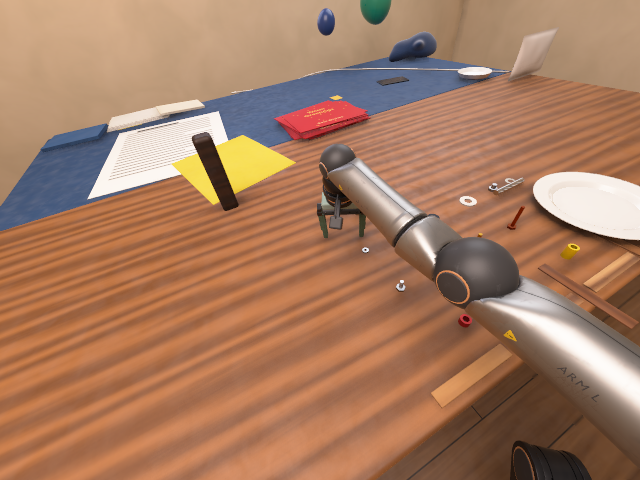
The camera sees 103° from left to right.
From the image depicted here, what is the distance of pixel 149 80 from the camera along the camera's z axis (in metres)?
1.94

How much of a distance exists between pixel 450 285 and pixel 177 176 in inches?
41.46

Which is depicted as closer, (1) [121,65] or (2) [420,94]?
(2) [420,94]

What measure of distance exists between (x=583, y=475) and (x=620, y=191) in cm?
68.2

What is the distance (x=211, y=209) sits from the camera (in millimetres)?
824

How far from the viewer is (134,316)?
1.853ft

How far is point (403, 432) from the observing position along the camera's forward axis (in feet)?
1.24

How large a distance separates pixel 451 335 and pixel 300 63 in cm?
264.2

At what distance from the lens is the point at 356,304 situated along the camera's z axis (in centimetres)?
53.2

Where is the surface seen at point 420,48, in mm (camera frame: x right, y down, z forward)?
(750, -1429, 1903)

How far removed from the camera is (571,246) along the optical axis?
1.813 ft

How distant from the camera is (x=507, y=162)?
85.0cm

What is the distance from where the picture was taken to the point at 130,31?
1747 mm

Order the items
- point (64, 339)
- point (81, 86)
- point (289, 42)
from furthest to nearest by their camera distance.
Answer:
point (289, 42)
point (81, 86)
point (64, 339)

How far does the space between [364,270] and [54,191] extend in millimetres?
1265

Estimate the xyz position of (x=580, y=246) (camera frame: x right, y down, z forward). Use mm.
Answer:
(594, 15, 581)

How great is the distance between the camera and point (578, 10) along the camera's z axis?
2037 mm

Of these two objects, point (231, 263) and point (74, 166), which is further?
point (74, 166)

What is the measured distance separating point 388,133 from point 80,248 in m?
1.16

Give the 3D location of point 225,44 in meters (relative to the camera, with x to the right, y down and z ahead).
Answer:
(-0.749, -1.551, 2.022)

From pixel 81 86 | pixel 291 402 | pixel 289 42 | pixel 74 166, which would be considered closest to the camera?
pixel 291 402

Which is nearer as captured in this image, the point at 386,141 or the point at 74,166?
the point at 386,141

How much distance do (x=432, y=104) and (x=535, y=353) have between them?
1.36 m
